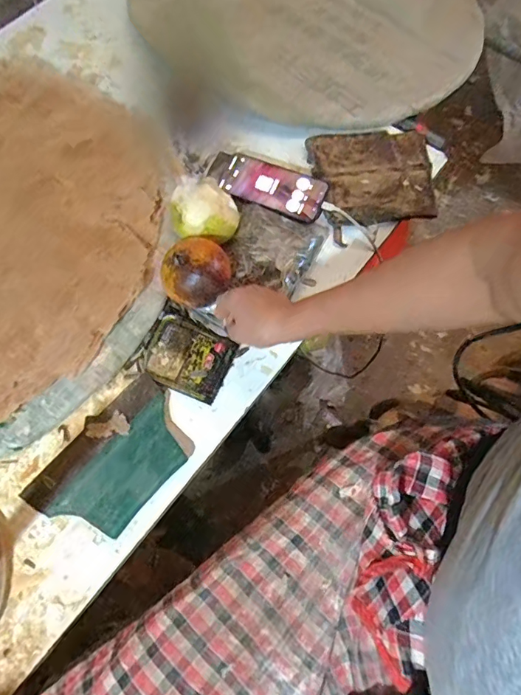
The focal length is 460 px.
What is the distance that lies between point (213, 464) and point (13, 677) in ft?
2.39

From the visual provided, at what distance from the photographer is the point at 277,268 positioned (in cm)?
62.9

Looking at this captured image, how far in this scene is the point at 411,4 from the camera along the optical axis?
88.6cm

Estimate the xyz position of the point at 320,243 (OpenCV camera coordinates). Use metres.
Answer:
(0.087, -0.150, 0.668)

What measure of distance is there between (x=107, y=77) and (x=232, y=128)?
0.25 m

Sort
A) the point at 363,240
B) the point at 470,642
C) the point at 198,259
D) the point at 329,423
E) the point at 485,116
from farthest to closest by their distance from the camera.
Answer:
the point at 485,116 > the point at 329,423 > the point at 363,240 > the point at 198,259 > the point at 470,642

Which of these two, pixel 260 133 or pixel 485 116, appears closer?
pixel 260 133

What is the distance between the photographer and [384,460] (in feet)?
1.36

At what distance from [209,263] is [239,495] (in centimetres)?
78.3

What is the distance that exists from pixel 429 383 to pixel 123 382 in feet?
3.23

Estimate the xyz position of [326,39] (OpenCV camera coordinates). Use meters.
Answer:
(0.116, -0.542, 0.815)

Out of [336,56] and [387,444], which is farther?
[336,56]

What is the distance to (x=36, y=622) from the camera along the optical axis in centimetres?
49.9

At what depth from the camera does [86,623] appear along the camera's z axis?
2.653 ft

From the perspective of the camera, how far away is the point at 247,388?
607 millimetres

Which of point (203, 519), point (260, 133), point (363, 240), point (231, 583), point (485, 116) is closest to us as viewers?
point (231, 583)

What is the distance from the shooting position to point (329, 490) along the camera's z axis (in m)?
0.42

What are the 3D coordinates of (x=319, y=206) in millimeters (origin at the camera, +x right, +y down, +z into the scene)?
(87, -208, 686)

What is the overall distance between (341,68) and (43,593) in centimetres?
89.1

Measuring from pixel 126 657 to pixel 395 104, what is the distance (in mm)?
853

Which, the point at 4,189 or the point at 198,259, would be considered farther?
the point at 4,189

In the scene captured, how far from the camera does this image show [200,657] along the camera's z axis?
38.4 cm

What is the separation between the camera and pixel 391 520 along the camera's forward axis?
0.34 meters
